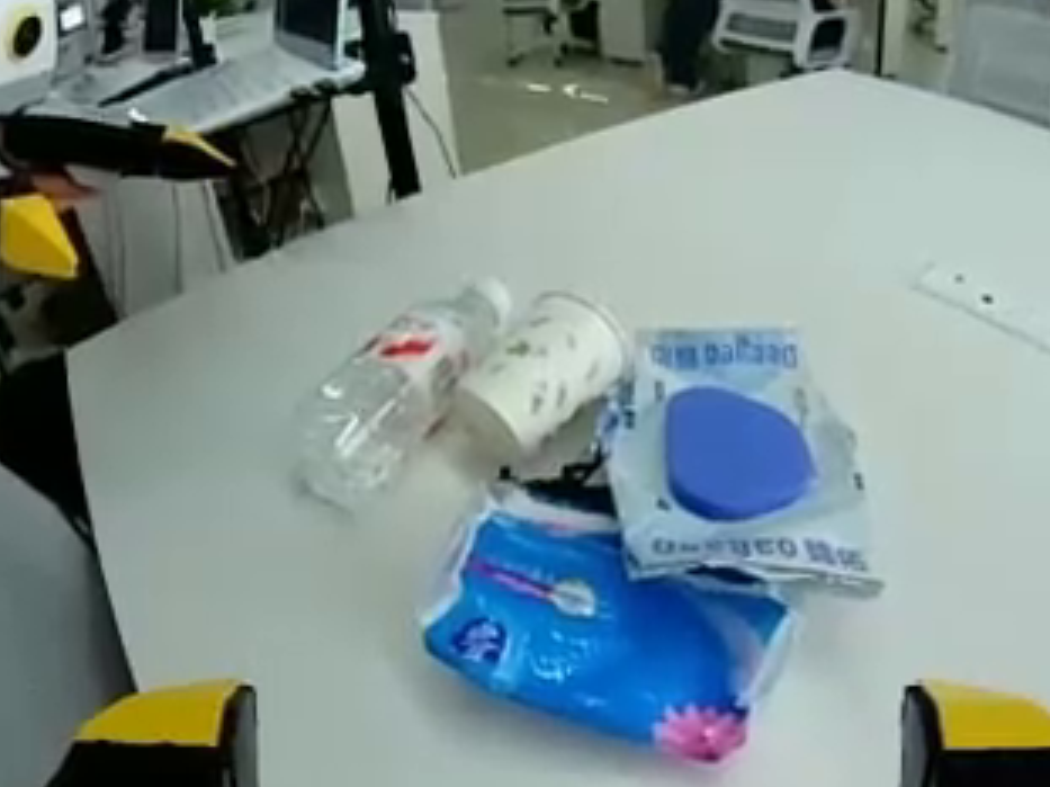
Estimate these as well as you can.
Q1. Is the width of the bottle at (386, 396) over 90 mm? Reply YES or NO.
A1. NO

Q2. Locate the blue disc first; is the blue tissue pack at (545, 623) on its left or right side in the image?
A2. left

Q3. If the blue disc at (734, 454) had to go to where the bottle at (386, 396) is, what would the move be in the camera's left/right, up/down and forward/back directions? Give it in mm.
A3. left: 176 mm, up: 26 mm and forward: 39 mm

